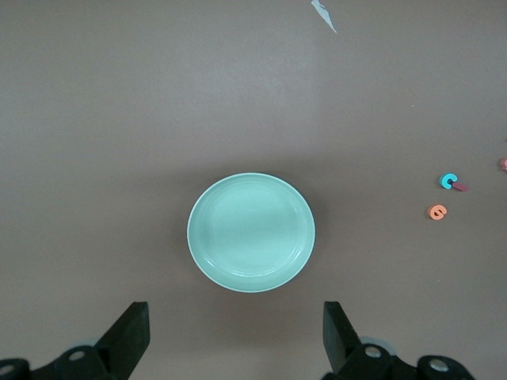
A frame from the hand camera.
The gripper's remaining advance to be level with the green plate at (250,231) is 0.328 metres.
